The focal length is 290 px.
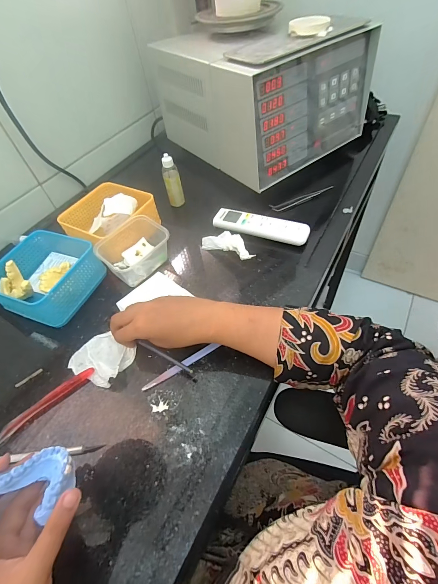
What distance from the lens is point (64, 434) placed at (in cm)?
33.9

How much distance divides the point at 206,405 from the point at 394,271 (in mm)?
1208

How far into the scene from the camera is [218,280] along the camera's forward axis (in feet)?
1.52

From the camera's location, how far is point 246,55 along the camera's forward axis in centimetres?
46.6

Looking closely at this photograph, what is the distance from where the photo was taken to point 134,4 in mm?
633

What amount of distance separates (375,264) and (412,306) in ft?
0.76

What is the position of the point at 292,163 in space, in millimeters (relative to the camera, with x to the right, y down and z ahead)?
(152, -264, 593)

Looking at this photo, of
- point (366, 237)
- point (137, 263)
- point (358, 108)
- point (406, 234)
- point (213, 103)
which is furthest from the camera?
point (366, 237)

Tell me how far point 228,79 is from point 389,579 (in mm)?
593

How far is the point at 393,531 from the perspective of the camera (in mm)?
147

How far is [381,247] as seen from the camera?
1.21 meters

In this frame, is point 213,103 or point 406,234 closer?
point 213,103

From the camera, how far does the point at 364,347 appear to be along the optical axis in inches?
12.16

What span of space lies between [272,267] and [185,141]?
436 millimetres

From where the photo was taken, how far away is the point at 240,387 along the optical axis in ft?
1.15

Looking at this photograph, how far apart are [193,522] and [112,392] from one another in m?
0.17

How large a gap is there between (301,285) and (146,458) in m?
0.31

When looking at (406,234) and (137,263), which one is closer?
(137,263)

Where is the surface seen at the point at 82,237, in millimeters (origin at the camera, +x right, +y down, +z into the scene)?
(-255, -102, 538)

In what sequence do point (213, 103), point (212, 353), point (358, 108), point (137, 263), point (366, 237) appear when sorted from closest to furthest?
1. point (212, 353)
2. point (137, 263)
3. point (213, 103)
4. point (358, 108)
5. point (366, 237)

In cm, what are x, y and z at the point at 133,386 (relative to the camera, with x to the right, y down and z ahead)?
(-10.9, 12.1, 36.6)

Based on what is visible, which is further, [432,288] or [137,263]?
[432,288]

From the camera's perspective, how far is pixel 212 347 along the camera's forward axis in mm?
377
